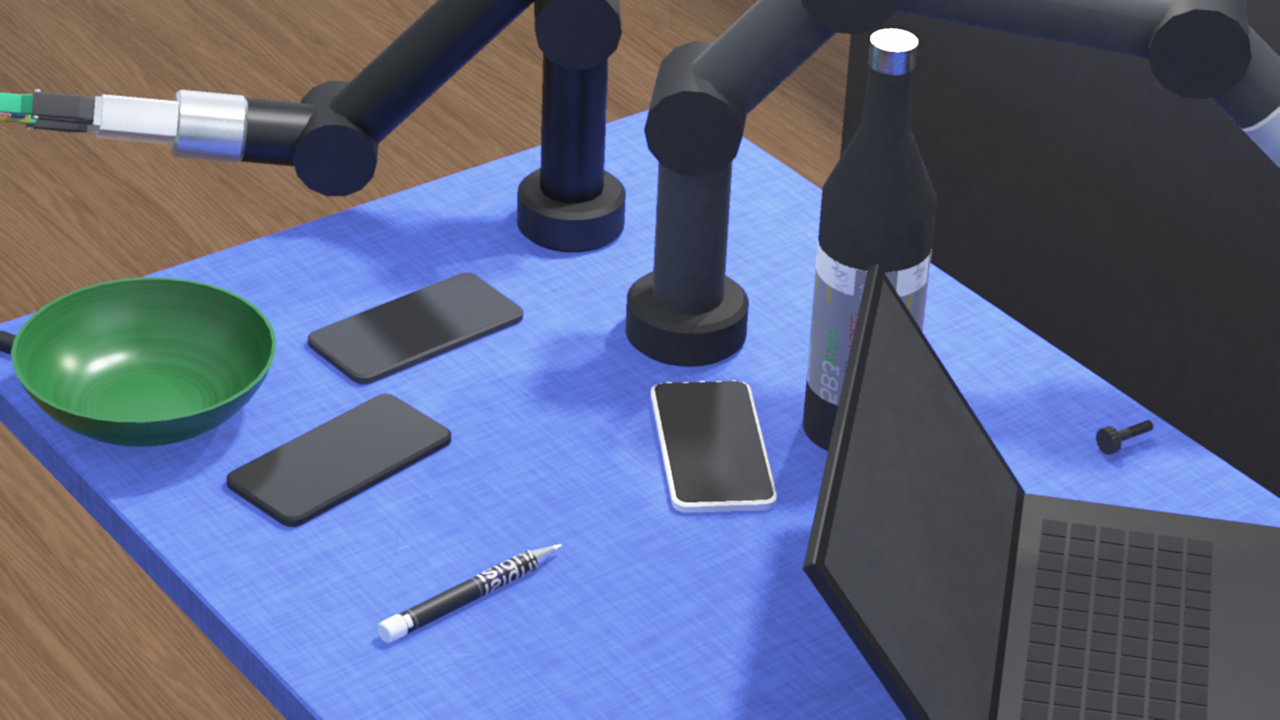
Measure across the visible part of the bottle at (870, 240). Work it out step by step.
Real size ≈ 7.5 cm
Endpoints: (818, 236), (931, 246)
Size in pixels = √((931 - 818)² + (246 - 236)²) = 113 px
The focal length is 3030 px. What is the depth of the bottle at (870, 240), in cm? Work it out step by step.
Distance from the camera = focal length × real size / size in pixels = 3030 × 7.5 / 113 = 201.1 cm
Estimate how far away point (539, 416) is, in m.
2.093
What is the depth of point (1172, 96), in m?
2.284
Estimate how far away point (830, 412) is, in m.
2.054
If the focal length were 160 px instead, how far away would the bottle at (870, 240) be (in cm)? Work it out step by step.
Distance from the camera = focal length × real size / size in pixels = 160 × 7.5 / 113 = 10.6 cm
